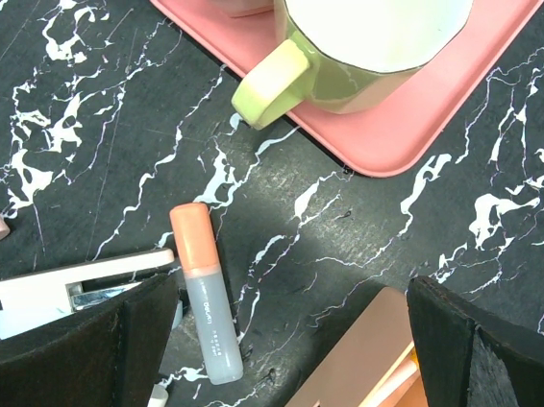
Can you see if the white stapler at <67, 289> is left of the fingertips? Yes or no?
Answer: Yes
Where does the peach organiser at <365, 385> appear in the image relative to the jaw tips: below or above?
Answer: Below
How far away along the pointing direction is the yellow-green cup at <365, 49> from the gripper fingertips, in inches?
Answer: Around 3.2 inches
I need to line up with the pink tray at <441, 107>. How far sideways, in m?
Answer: Right: 0.099 metres
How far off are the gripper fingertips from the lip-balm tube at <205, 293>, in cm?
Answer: Around 12.8 centimetres
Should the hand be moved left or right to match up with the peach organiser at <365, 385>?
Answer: Right
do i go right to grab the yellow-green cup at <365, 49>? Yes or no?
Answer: Yes
